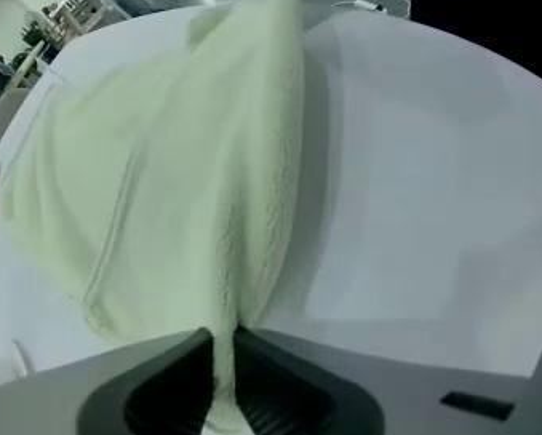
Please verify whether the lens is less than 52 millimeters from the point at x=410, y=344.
no

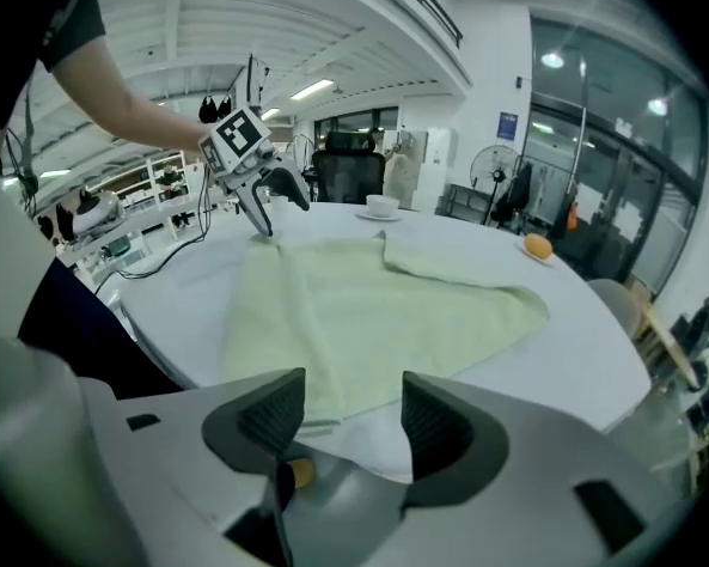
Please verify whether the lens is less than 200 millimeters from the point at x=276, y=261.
no

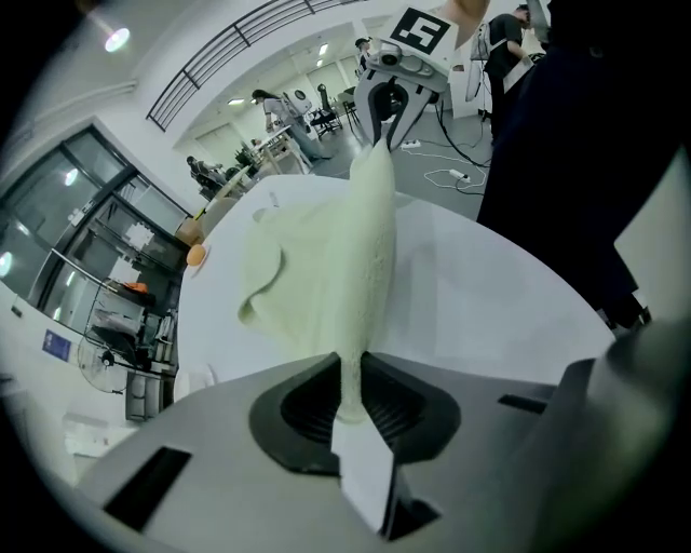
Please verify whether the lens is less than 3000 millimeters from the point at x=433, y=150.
yes

